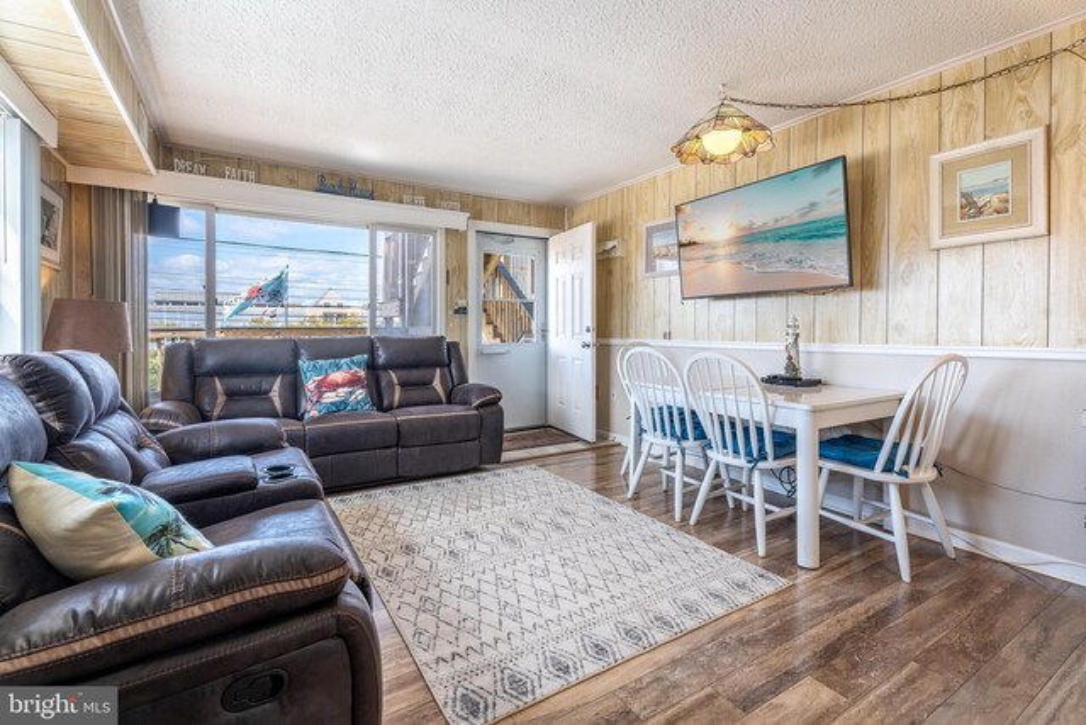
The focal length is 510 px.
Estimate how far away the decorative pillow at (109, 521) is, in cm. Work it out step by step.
Edges: (7, 490), (214, 546)
Actual size ≈ 39.0 cm
Size in pixels = √((214 - 7)² + (546 - 490)²) = 214 px
Depth = focal length · actual size / size in pixels = 510 · 39.0 / 214 = 92.9 cm
